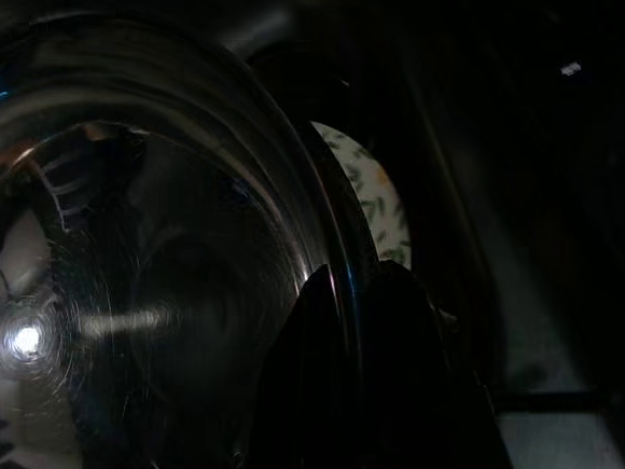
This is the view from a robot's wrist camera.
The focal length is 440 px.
Input: Could you estimate how far pixel [176, 232] is from the camera?
Options: 141mm | 37mm | 72mm | 276mm
Output: 141mm
Input: which one closer to camera, pixel [348, 240] or pixel [197, 49]?
Options: pixel [348, 240] | pixel [197, 49]
Output: pixel [348, 240]
Input: For this image, determine the depth of pixel [55, 85].
Options: 141mm | 219mm
Output: 141mm
Input: Say the depth of pixel [45, 230].
Options: 767mm | 349mm | 159mm | 73mm
Output: 159mm
Input: Not the pixel distance, the real one: how far is pixel [37, 272] from pixel [197, 49]?
Options: 56mm | 102mm | 338mm | 186mm
Output: 102mm
Input: Depth to pixel [108, 451], please.
Options: 68mm | 302mm | 144mm
Output: 144mm
